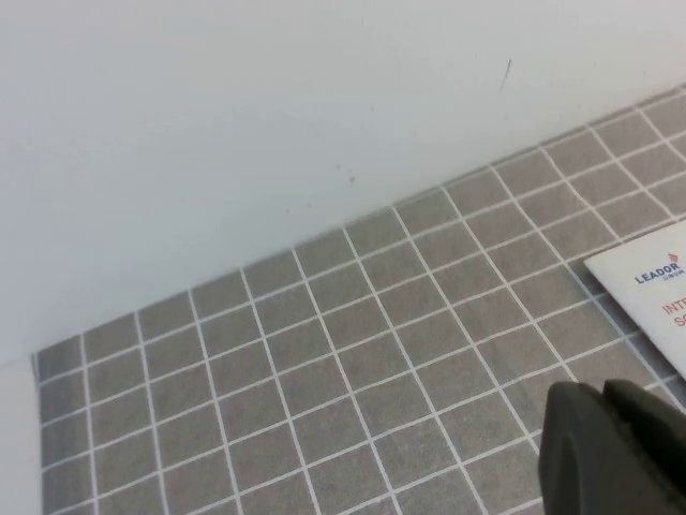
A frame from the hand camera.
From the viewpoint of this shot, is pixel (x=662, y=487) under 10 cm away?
yes

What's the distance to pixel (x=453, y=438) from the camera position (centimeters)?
45.5 cm

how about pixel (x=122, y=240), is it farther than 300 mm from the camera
yes

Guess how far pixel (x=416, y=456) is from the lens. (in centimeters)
45.2 cm

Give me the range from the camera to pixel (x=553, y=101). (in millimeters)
608 mm

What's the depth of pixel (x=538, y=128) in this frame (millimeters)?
625 mm

